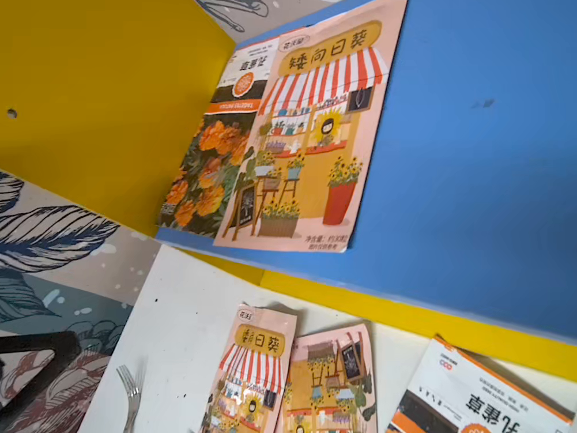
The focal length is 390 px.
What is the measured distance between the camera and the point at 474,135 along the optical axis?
178 millimetres

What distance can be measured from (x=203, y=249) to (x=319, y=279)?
11.4 centimetres

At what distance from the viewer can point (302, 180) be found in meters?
0.246

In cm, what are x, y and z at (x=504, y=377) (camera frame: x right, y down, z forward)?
(14.8, 10.3, 25.2)

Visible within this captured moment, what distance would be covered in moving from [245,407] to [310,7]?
50.0 cm

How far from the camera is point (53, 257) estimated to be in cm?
62.4

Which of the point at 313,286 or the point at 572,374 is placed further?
the point at 313,286

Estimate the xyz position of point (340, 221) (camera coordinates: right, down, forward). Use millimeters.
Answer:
(29, 3, 210)

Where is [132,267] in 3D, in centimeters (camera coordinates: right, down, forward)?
(-27.3, 8.7, 69.8)

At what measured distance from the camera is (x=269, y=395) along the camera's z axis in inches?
14.80

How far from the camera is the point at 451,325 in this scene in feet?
0.927

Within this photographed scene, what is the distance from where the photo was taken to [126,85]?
1.097 feet

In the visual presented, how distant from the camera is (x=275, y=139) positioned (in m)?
0.279

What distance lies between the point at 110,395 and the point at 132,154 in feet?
1.317

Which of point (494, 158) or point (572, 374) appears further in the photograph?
point (572, 374)

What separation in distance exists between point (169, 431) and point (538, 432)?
1.296 ft

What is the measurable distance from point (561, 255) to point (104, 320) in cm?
69.9

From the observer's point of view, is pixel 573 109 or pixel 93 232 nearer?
pixel 573 109

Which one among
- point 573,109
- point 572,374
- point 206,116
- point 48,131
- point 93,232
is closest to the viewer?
point 573,109

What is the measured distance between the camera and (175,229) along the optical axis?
329 millimetres

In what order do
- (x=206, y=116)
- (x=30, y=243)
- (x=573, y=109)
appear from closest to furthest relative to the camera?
1. (x=573, y=109)
2. (x=206, y=116)
3. (x=30, y=243)

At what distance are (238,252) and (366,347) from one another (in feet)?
0.482

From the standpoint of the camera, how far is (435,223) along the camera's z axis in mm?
172
